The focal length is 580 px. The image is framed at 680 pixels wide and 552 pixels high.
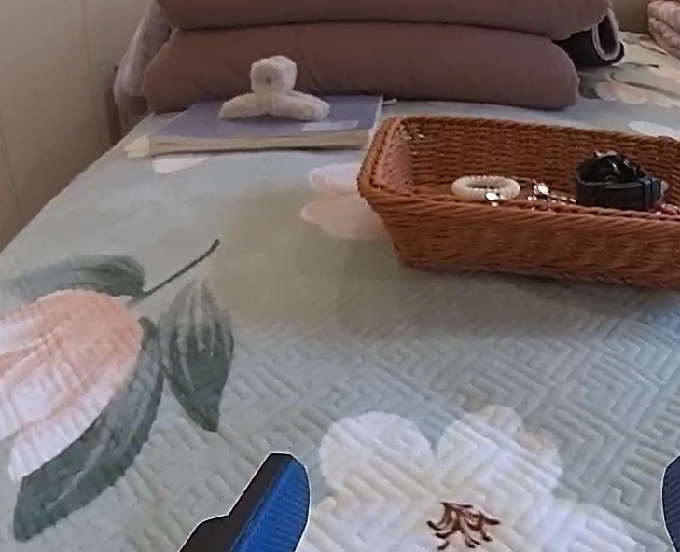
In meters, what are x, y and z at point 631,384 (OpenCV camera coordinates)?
(0.158, 0.060, 0.282)

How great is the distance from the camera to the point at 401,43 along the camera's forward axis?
0.727 m

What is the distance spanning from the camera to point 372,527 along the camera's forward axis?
226 millimetres

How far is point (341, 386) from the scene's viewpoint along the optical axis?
0.302m

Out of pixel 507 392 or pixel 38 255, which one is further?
pixel 38 255

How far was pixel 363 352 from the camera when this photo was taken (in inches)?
12.74

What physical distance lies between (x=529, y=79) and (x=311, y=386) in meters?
0.602

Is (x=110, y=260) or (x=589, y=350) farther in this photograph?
(x=110, y=260)

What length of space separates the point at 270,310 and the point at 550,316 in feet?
0.578

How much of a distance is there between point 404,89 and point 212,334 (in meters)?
0.520

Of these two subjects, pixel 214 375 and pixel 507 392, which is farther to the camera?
pixel 214 375

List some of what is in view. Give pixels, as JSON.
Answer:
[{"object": "wicker basket", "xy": [567, 202]}]

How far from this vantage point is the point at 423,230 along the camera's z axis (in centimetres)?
35.7

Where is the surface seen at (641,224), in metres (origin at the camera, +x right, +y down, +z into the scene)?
(0.179, -0.033, 0.311)

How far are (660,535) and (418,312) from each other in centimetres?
19.6

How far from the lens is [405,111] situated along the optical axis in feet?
2.371

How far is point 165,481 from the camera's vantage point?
10.09 inches

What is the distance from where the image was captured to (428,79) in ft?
2.427
